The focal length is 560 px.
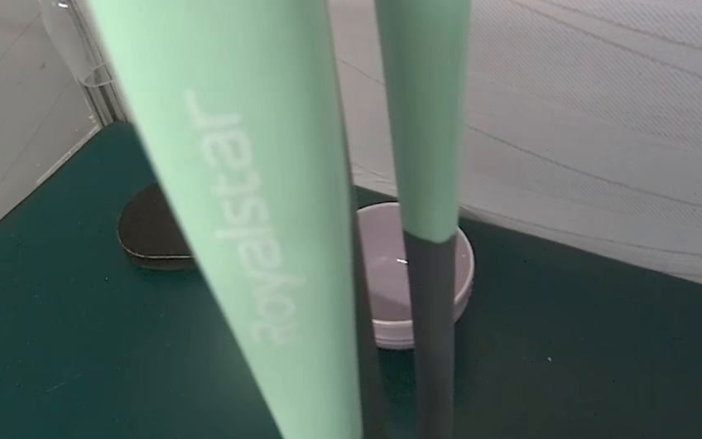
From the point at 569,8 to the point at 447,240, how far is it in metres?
0.360

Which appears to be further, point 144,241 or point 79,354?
point 144,241

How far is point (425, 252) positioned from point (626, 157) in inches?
15.82

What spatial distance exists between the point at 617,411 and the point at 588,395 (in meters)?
0.018

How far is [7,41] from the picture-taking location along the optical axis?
0.598 m

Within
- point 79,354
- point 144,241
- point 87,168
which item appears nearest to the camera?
point 79,354

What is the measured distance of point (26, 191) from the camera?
671 mm

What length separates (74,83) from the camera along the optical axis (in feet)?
2.279

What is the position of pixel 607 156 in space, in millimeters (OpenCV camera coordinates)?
(192, -49, 492)

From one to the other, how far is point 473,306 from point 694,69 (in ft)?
0.710

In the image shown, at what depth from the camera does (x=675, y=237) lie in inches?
19.87

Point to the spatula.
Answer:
(233, 143)

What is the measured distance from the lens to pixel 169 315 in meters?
0.507

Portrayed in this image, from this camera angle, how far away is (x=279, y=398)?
90 millimetres

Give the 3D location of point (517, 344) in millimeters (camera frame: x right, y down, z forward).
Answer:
(120, 87, 473)

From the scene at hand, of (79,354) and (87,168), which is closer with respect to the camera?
(79,354)

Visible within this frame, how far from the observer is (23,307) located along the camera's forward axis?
525mm

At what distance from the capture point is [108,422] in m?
0.435
